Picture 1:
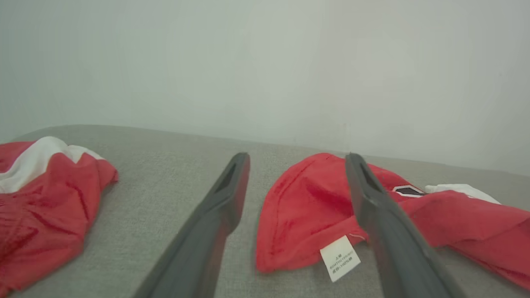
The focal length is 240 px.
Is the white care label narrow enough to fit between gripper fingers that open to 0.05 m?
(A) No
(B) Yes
B
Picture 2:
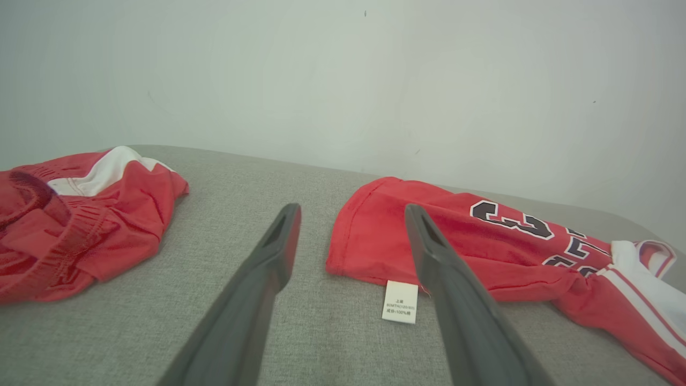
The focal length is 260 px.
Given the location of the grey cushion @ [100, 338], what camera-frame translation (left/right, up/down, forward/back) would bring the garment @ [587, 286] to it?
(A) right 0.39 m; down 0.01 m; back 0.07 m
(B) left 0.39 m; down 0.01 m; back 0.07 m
B
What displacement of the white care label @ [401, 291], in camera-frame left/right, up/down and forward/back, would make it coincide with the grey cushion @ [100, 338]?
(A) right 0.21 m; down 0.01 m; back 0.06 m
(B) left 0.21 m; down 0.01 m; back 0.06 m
B
